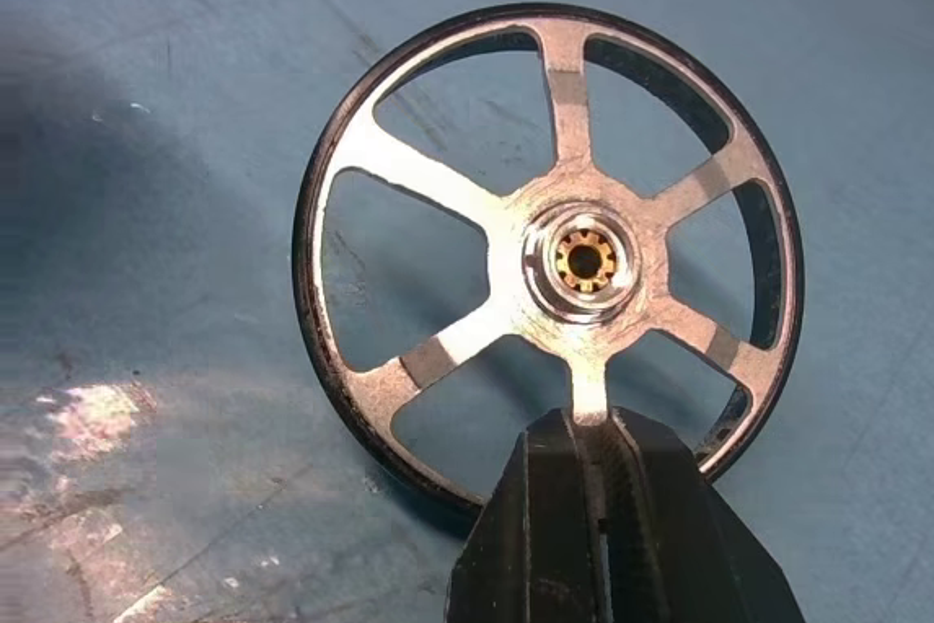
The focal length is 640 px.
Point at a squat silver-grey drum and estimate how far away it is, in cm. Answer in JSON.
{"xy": [577, 245], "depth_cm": 9.8}
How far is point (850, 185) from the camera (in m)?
0.183
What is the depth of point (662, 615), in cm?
6.0
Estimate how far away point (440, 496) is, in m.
0.103
